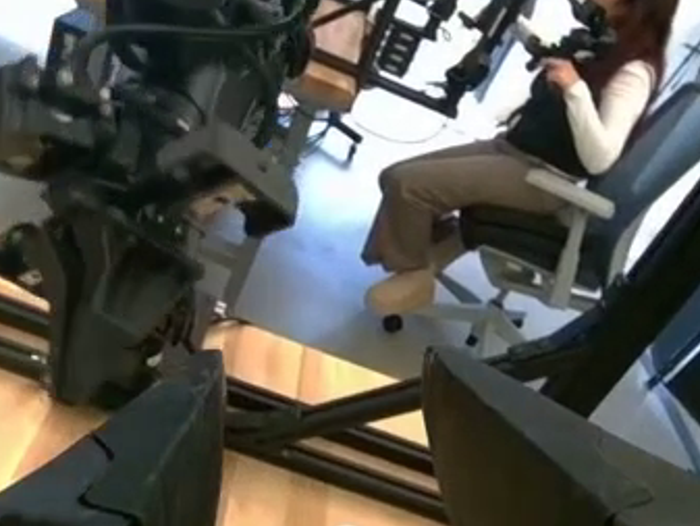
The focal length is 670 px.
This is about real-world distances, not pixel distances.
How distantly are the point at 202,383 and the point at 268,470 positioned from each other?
1.861 feet

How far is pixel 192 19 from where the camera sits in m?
0.298

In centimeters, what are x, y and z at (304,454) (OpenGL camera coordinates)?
(-4.5, -18.1, -63.8)

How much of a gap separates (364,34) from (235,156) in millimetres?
1902

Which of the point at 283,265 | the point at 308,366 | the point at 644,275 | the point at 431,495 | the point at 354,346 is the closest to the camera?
the point at 644,275

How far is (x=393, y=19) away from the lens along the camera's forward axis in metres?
1.954

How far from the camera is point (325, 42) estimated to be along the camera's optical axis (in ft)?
6.168

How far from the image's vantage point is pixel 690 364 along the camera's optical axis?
9.478ft

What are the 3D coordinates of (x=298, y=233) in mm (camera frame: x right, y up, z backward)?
(-220, 118, -2743)

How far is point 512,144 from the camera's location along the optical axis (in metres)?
2.095

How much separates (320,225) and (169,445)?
9.305ft

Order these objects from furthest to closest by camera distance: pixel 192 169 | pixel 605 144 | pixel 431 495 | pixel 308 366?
pixel 605 144 → pixel 308 366 → pixel 431 495 → pixel 192 169

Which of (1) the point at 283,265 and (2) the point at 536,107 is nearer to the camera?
(2) the point at 536,107

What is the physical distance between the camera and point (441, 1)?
7.895 ft

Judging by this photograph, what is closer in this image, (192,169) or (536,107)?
(192,169)

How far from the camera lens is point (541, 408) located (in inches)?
3.34

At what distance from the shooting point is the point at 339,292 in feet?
8.251

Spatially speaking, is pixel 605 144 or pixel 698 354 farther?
pixel 698 354

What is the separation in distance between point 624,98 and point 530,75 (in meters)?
0.276

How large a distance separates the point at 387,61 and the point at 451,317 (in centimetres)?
97.8

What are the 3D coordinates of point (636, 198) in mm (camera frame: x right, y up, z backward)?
(765, 174, -1928)

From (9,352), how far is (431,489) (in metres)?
0.422

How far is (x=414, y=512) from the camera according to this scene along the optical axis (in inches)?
25.99
